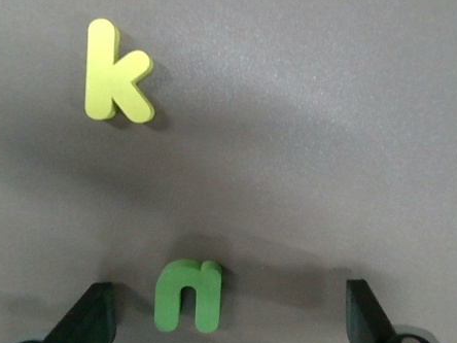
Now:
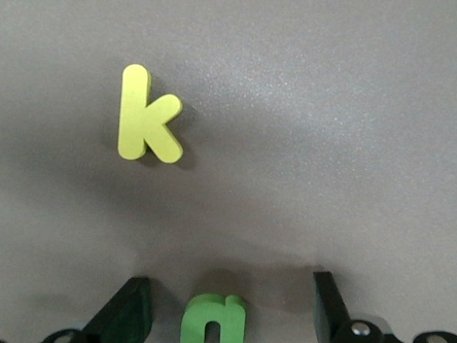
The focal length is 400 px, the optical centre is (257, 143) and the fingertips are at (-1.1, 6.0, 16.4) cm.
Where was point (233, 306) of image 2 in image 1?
[208, 271]
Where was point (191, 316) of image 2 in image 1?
[166, 281]
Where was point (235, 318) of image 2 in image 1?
[210, 284]
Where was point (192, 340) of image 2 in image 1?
[167, 305]
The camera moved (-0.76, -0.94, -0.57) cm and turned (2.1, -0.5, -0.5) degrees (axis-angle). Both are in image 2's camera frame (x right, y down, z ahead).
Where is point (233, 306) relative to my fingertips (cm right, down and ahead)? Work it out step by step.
Same point in image 1: (208, 271)
Lens distortion: small
Corrected for the turn = (208, 271) rotated by (-2.1, 0.5, 0.5) degrees = (210, 287)
Shift in x = 210 - 233 = -23 px
Pixels from centre = 210 - 257 = -47 px
Depth = (focal length * move right - pixels from centre * move ahead) / shift = (400 * (-0.76) - (-47) * (-0.57)) / (-23) = (-304 - 26.79) / (-23) = -330.79 / (-23) = 14.4 cm
Right of the camera = (x - centre x) * depth / focal length = (233 - 257) * 14.4 / 400 = -0.9 cm
Down from the camera = (y - centre y) * depth / focal length = (306 - 143) * 14.4 / 400 = 5.9 cm
Offset = (right, down, depth) - fingertips = (-0.9, 5.9, 14.4) - (-1.1, 6.0, 16.4) = (0.2, -0.1, -2.0) cm
Between the fingers? yes
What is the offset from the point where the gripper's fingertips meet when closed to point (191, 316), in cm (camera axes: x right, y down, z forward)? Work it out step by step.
Same point in image 1: (166, 281)
Lens distortion: small
Corrected for the turn = (166, 281) rotated by (-2.1, 0.5, 0.5) degrees = (167, 297)
Shift in x = 167 - 191 = -24 px
Pixels from centre = 167 - 257 = -90 px
Depth = (focal length * move right - pixels from centre * move ahead) / shift = (400 * (-0.76) - (-90) * (-0.57)) / (-24) = (-304 - 51.3) / (-24) = -355.3 / (-24) = 14.8 cm
Right of the camera = (x - centre x) * depth / focal length = (191 - 257) * 14.8 / 400 = -2.4 cm
Down from the camera = (y - centre y) * depth / focal length = (316 - 143) * 14.8 / 400 = 6.4 cm
Offset = (right, down, depth) - fingertips = (-2.4, 6.4, 14.8) - (-1.1, 6.0, 16.4) = (-1.3, 0.4, -1.6) cm
Between the fingers? yes
